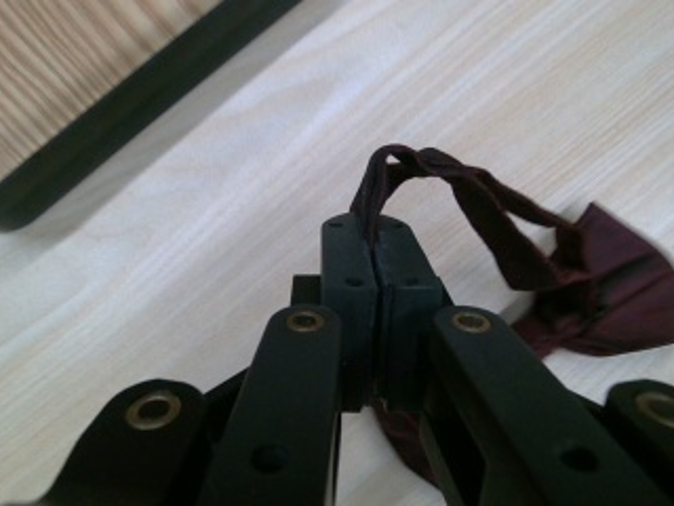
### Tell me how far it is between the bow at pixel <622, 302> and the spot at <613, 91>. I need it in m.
0.089 meters

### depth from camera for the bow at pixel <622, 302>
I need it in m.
Depth: 0.173 meters.

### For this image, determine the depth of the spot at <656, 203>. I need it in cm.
18.6 centimeters, roughly.

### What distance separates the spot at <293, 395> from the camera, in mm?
I'd estimate 60 millimeters.

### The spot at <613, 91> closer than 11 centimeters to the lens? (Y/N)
N

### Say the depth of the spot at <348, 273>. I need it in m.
The camera is 0.092 meters from the spot at <348, 273>.

